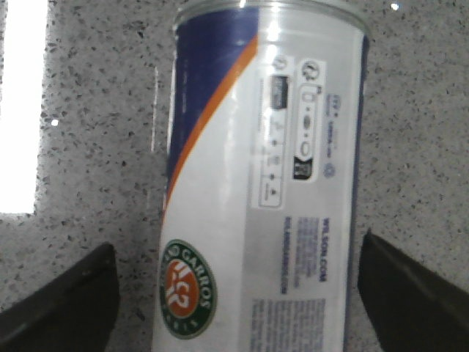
**How far should you strafe to line up with the can at <266, 115>? (in metres) Answer in JSON. Count right as positive.**
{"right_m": 0.007}

**Guess how far the can at <266, 115> is from the lens. (in metres) Answer in JSON.**
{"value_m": 0.101}

